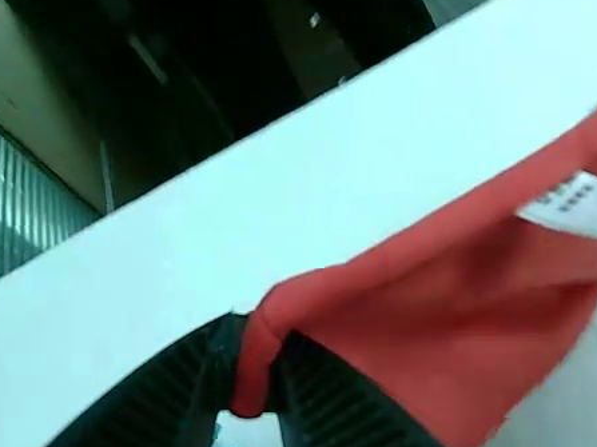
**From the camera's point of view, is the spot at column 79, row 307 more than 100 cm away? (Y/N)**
N

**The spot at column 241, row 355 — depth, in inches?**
The camera is 4.9 in from the spot at column 241, row 355.

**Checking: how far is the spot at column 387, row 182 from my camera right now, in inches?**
I'd say 19.8 in.

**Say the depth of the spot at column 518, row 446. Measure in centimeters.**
It's roughly 35.0 cm from the lens.

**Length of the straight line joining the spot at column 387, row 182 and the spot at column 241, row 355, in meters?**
~0.392 m

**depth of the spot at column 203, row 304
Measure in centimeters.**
About 50.2 cm from the camera.

